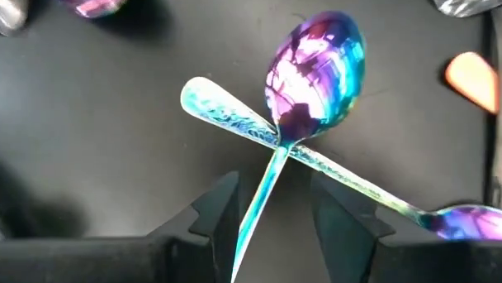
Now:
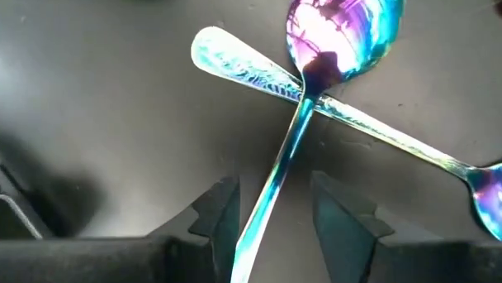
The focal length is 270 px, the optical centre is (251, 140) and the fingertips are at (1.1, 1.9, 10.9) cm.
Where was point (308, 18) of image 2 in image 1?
[286, 73]
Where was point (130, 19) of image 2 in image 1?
[126, 65]
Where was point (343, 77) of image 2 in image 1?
[315, 127]
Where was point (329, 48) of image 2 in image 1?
[302, 101]
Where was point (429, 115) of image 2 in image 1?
[387, 165]
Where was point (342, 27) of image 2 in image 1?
[314, 83]
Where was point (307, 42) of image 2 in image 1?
[284, 96]
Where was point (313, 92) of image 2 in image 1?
[288, 139]
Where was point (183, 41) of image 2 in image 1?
[173, 88]
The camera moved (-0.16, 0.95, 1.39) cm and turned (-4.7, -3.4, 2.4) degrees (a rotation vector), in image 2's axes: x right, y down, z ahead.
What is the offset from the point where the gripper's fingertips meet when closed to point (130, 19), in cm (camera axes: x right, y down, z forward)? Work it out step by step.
Same point in image 1: (126, 65)
Lens distortion: small
Without the rotation = (126, 65) rotated by (4.7, 3.4, -2.4) degrees = (139, 48)
Disparity in y = 48 - 19 = 29 px
Pixels from centre = 48 - 140 = -92 px
Depth = (focal length * move down - pixels from centre * move ahead) / disparity = (270 * 0.95 - (-92) * 1.39) / 29 = (256.5 - (-127.88)) / 29 = 384.38 / 29 = 13.3 cm
Right of the camera = (x - centre x) * depth / focal length = (130 - 251) * 13.3 / 270 = -6.0 cm
Down from the camera = (y - centre y) * depth / focal length = (19 - 140) * 13.3 / 270 = -6.0 cm
From the fingertips = (right, down, depth) - fingertips = (-6.0, -6.0, 13.3) - (1.1, 1.9, 10.9) = (-7.1, -7.9, 2.4) cm
Between the fingers? no
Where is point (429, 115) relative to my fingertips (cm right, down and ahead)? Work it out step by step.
Same point in image 1: (387, 165)
Lens distortion: small
Without the rotation = (387, 165) rotated by (4.7, 3.4, -2.4) degrees = (408, 137)
Disparity in y = 137 - 115 = 22 px
Pixels from centre = 137 - 140 = -3 px
Depth = (focal length * move down - pixels from centre * move ahead) / disparity = (270 * 0.95 - (-3) * 1.39) / 22 = (256.5 - (-4.17)) / 22 = 260.67 / 22 = 11.8 cm
Right of the camera = (x - centre x) * depth / focal length = (429 - 251) * 11.8 / 270 = 7.8 cm
Down from the camera = (y - centre y) * depth / focal length = (115 - 140) * 11.8 / 270 = -1.1 cm
From the fingertips = (right, down, depth) - fingertips = (7.8, -1.1, 11.8) - (1.1, 1.9, 10.9) = (6.7, -3.0, 0.9) cm
Between the fingers? no
